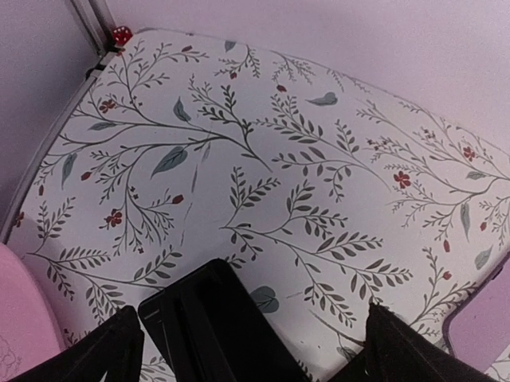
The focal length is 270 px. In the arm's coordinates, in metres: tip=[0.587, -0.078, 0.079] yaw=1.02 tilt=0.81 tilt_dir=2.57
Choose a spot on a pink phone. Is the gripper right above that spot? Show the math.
Pink phone: at (468, 341)
Where the gripper would land: (251, 309)
Gap right in the picture ≈ 0.168 m
Gap up in the picture ≈ -0.048 m
Picture right, in the arm's axes = (cos(yaw), sin(yaw)) = (cos(1.02), sin(1.02)) = (0.523, 0.852)
Picture up, in the arm's axes = (-sin(yaw), cos(yaw)) = (-0.852, 0.523)
Move = gap right × picture right + gap up × picture up = 0.168 × (0.523, 0.852) + (-0.048) × (-0.852, 0.523) = (0.129, 0.118) m
New position = tip + move = (0.587, -0.078) + (0.129, 0.118) = (0.716, 0.040) m
Distance to move = √(0.129² + 0.118²) = 0.175 m
Lined up (within 0.02 m)? 0.175 ≥ 0.02, so no
